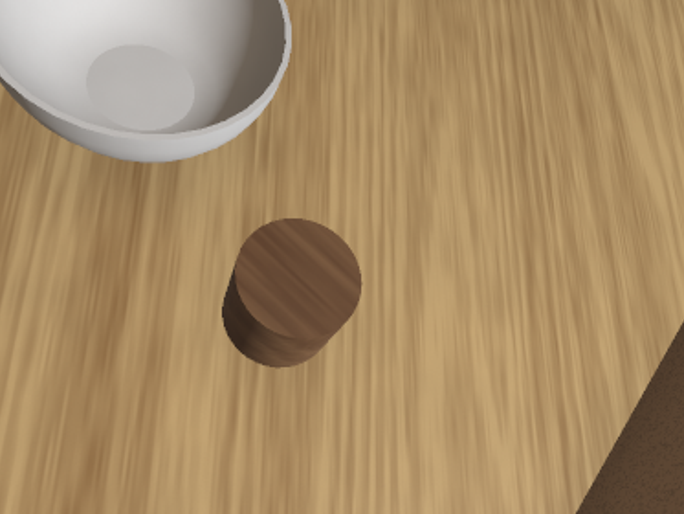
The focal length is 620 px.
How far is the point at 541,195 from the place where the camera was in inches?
15.62

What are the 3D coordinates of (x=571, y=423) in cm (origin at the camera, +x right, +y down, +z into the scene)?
(12.8, 9.3, 33.6)

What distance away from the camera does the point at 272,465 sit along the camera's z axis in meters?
0.282

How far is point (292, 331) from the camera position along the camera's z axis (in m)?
0.258

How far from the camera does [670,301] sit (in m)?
0.392

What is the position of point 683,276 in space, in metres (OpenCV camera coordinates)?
(0.226, 0.014, 0.404)

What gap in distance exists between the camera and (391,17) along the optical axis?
16.59 inches

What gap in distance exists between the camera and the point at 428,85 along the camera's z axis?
16.00 inches

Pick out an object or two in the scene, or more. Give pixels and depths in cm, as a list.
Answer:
- cylinder [290, 292]: 26.5 cm
- bowl [129, 24]: 35.1 cm

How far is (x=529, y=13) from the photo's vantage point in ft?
1.521

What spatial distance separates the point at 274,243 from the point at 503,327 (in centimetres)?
15.1

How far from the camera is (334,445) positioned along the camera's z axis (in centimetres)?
29.4
